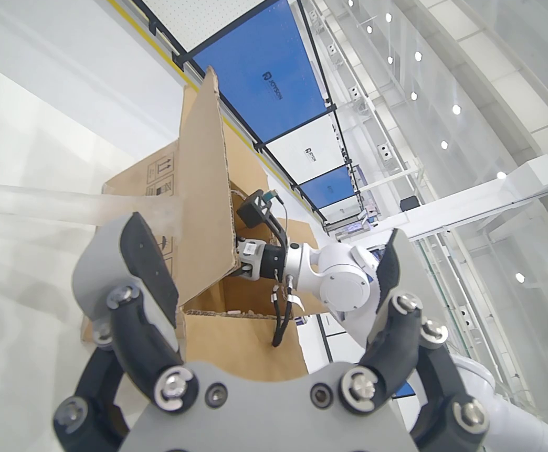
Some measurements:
Less than 2000 centimetres from the camera: is that where the spot at 441,242 is? Answer: Yes.
Seen from the camera, which is farther off, the spot at 446,127 or the spot at 180,202? Answer: The spot at 446,127.
Give an estimate of the distance between the spot at 180,202 and the spot at 505,228. Answer: 736 centimetres.
Range to the spot at 514,75? Answer: 441 centimetres.
distance from camera to the spot at 505,228? Answer: 541 centimetres.
camera to the spot at 538,264 distance pls Answer: 495 centimetres.
please estimate depth for the spot at 409,150 Answer: 636 centimetres.
